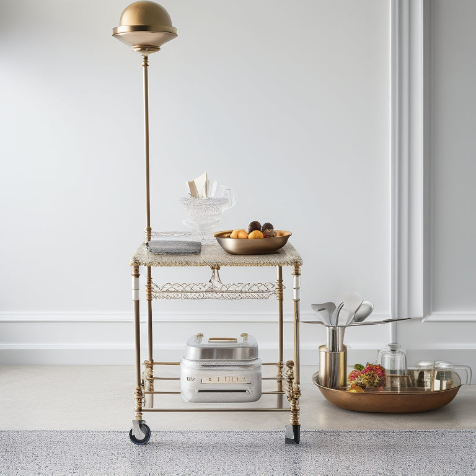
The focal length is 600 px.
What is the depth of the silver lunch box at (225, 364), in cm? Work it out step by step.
Edge pixels: (180, 368), (261, 368)
True span ≈ 34.0 cm
Span in the image = 261 − 180 = 81 px
Depth = focal length × true span ÷ span in the image = 600 × 34.0 ÷ 81 = 251.9 cm
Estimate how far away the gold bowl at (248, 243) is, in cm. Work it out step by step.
Edge pixels: (214, 237), (290, 236)
True span ≈ 30.7 cm
Span in the image = √((290 − 214)² + (237 − 236)²) = 76 px
Depth = focal length × true span ÷ span in the image = 600 × 30.7 ÷ 76 = 242.4 cm
